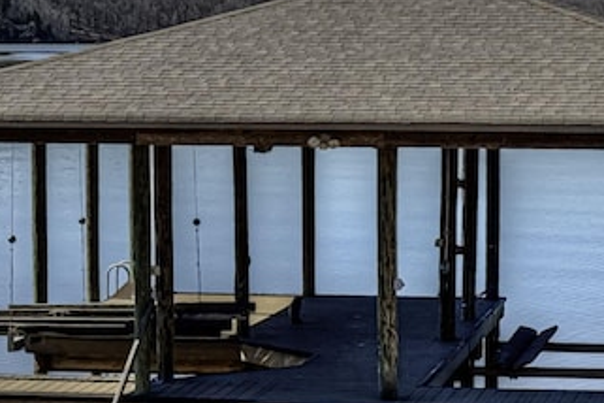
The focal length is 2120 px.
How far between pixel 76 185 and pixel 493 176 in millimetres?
35015

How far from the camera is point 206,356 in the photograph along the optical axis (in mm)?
19365

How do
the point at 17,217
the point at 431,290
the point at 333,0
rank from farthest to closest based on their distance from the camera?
1. the point at 17,217
2. the point at 431,290
3. the point at 333,0

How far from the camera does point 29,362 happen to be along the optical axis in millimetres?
28687

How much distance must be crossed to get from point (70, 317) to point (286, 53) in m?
3.43

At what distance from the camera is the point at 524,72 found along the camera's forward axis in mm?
17341

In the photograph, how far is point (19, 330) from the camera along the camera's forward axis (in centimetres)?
1964

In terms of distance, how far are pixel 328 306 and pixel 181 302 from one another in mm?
1843

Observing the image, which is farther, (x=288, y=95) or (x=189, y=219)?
(x=189, y=219)

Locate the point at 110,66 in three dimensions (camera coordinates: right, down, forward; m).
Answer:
(-1.64, -1.15, 18.29)

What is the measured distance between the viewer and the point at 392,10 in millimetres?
19155

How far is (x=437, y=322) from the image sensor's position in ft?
70.7

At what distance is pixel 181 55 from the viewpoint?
60.5 feet

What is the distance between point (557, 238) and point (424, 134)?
2858 centimetres

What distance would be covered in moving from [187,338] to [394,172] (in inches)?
130

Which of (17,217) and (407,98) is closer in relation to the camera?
(407,98)

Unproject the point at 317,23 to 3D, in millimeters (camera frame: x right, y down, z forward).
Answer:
(136, -1589, 19003)

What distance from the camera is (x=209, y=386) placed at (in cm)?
1764

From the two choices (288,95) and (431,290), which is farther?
(431,290)

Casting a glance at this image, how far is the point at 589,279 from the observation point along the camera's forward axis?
38.1 metres

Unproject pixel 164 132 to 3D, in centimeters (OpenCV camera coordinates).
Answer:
(-111, -56, 1724)

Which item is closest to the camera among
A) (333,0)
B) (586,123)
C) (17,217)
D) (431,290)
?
(586,123)

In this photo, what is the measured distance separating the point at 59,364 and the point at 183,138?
12.4 feet
